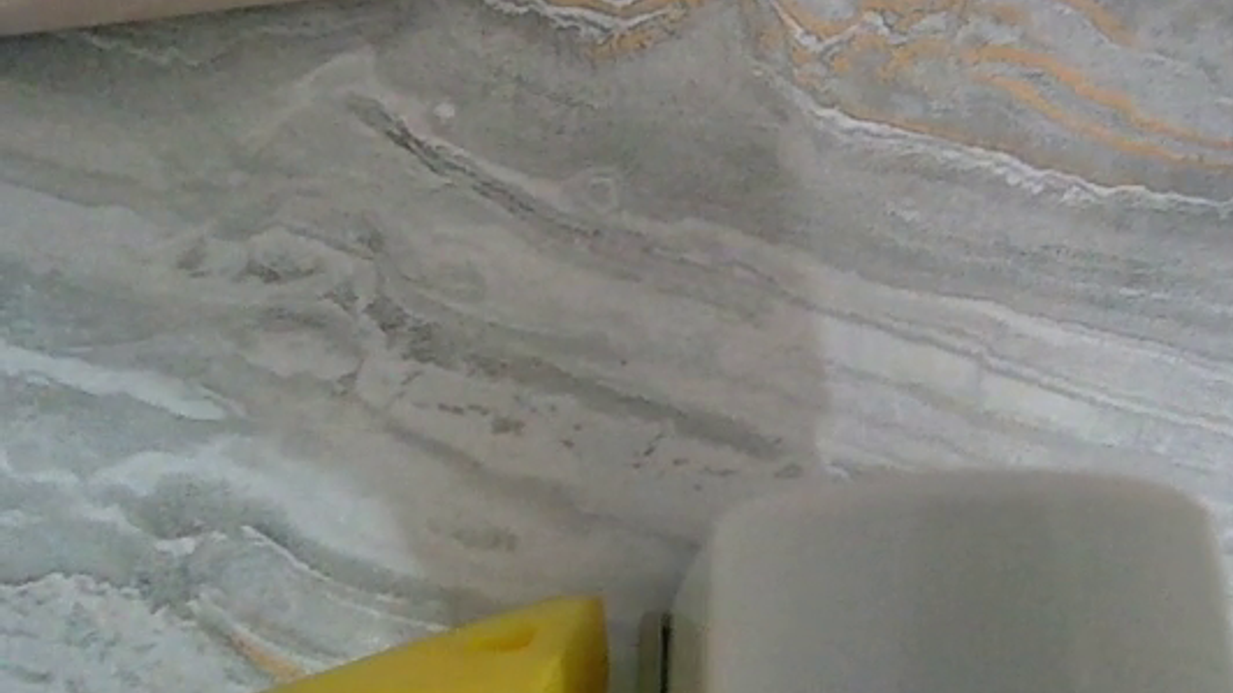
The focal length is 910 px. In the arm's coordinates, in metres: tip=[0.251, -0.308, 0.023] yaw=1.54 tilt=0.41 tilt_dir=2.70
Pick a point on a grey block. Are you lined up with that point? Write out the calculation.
Grey block: at (962, 675)
Where the gripper would land: (755, 619)
Error right in the picture ≈ 0.005 m
Error up in the picture ≈ 0.015 m (measured parallel to the ground, though from here the point appears below the landing spot)
Picture right, in the arm's axes = (cos(yaw), sin(yaw)) = (cos(1.54), sin(1.54)) = (0.031, 1.000)
Picture up, in the arm's axes = (-sin(yaw), cos(yaw)) = (-1.000, 0.031)
Move = error right × picture right + error up × picture up = 0.005 × (0.031, 1.000) + 0.015 × (-1.000, 0.031) = (-0.015, 0.005) m
Goal = tip + move = (0.251, -0.308) + (-0.015, 0.005) = (0.236, -0.303) m
Distance to move = √((-0.015)² + 0.005²) = 0.016 m
Lined up (within 0.02 m)? 0.016 < 0.02, so yes
